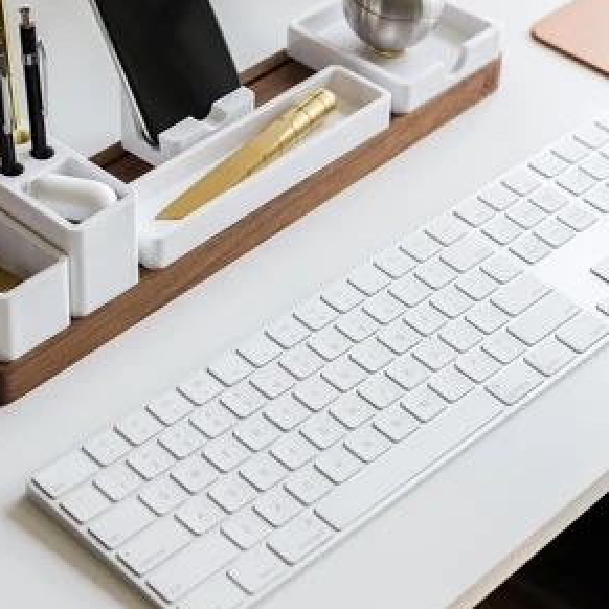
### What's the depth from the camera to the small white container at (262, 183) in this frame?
Approximately 1.39 m

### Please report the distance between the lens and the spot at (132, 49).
Approximately 1.41 m

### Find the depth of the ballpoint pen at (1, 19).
Approximately 1.30 m

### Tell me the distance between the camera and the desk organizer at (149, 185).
Approximately 1.38 m

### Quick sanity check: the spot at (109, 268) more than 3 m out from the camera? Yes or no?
No

